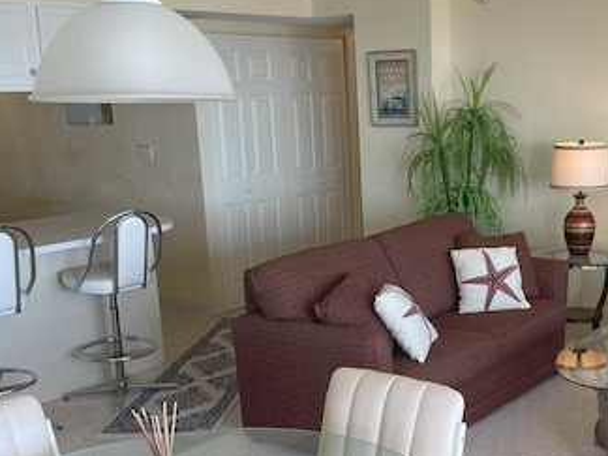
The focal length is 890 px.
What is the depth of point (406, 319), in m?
3.977
